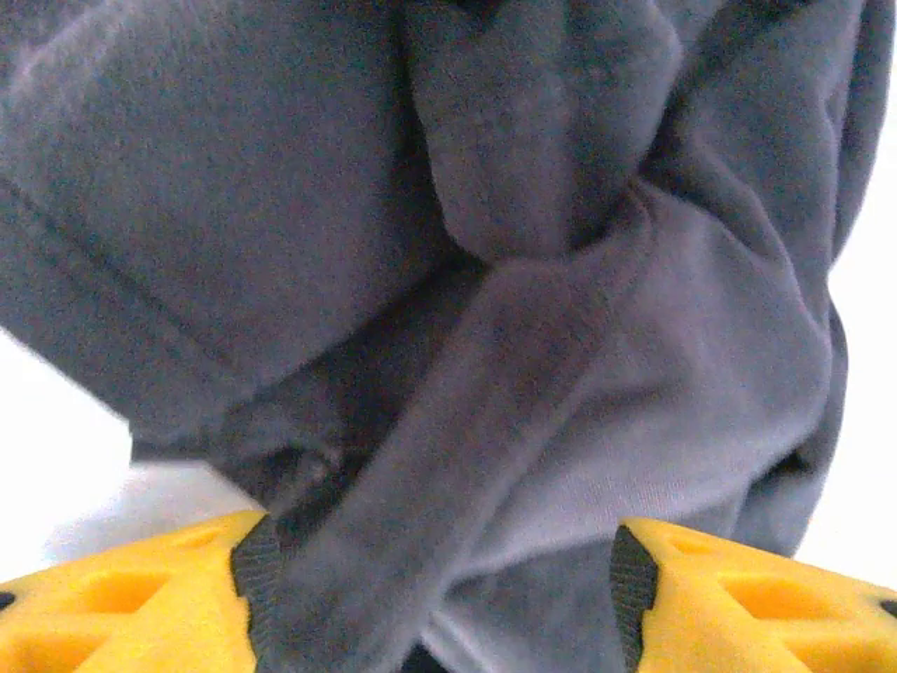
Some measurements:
**Question:** How far should the hand move laterally to line up with the cloth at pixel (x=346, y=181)? In cm, please. Roughly is fine.
**Answer:** Left by 2 cm

**Question:** how far do I still have to push forward to be even with the cloth
In cm, please. Roughly is fine.
**Answer:** Approx. 7 cm

**Question:** you need to point at the cloth - up or down in your camera picture?
**Answer:** Up

